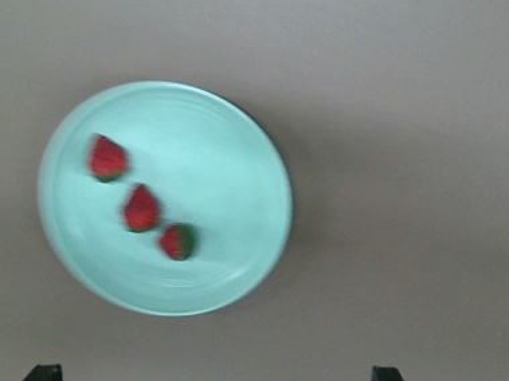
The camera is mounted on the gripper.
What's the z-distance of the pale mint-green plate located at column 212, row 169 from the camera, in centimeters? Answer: 42.9
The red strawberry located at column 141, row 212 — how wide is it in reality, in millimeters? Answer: 31
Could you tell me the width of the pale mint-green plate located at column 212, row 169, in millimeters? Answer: 201
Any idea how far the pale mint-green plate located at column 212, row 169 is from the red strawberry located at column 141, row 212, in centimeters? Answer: 6.7
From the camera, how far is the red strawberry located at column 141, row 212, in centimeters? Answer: 41.8
